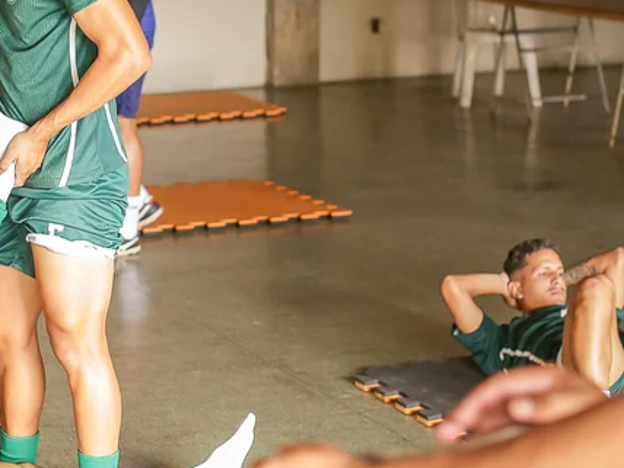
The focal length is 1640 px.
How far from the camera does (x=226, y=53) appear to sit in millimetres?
11725

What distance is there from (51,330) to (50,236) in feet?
0.74

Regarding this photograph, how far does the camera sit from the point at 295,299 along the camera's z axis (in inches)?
238

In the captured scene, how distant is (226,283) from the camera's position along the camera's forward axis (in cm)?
628

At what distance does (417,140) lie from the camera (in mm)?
9458

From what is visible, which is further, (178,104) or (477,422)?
(178,104)

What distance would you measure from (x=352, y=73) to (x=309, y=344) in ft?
22.2

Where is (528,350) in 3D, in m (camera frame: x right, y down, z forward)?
(0.62, 0.33, 4.79)

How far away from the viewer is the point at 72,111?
11.5 ft

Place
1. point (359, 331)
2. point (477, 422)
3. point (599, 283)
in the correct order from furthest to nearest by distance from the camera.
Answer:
point (359, 331) > point (599, 283) > point (477, 422)

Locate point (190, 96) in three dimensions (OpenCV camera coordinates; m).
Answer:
(-0.82, -0.93, 11.08)

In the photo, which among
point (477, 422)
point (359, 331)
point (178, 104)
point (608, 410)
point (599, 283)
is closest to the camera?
point (608, 410)

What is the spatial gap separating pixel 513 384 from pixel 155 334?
4.25 m

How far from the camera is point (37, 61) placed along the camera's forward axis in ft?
11.9

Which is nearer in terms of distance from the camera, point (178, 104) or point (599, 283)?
point (599, 283)

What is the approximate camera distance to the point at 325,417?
4.77 meters

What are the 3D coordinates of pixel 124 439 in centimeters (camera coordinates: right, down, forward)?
(-52, 57, 456)

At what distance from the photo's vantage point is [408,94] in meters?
11.3

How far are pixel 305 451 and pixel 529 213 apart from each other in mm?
6355

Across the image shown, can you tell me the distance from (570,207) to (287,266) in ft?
5.50

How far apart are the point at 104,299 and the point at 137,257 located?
299 centimetres

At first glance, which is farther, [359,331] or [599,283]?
[359,331]

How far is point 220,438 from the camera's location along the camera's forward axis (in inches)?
181
